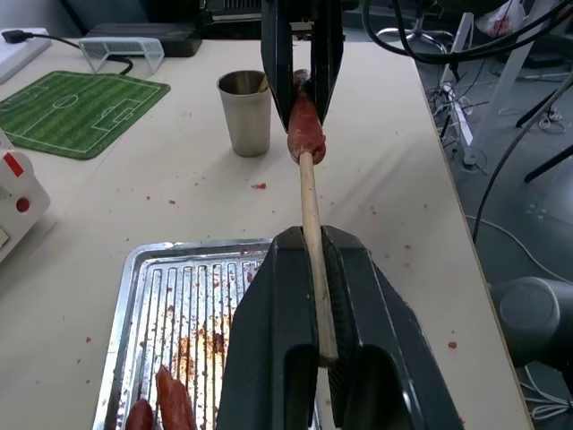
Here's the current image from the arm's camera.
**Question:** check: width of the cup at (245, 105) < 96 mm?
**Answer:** Yes.

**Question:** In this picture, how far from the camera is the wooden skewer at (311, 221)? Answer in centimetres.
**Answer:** 9.3 cm.

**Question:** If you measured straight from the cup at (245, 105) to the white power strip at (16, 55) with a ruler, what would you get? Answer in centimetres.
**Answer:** 52.2 cm.

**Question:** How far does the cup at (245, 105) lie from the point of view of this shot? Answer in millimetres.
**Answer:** 362 mm.

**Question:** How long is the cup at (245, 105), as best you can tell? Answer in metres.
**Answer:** 0.094 m.

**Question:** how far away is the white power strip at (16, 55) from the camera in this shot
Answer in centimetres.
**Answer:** 61.1 cm.

